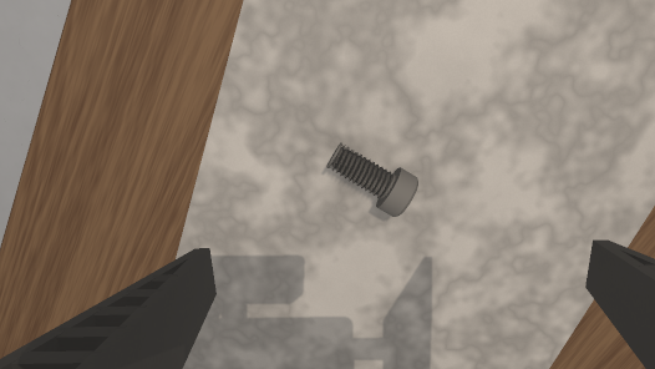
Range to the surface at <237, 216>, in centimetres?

~26.4 centimetres

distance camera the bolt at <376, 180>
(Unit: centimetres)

~22.8 centimetres

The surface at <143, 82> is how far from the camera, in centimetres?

~24.6 centimetres

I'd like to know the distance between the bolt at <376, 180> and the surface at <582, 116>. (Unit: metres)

~0.112 metres

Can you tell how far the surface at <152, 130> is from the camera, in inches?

~10.0 inches

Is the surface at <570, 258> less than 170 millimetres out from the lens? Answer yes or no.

no

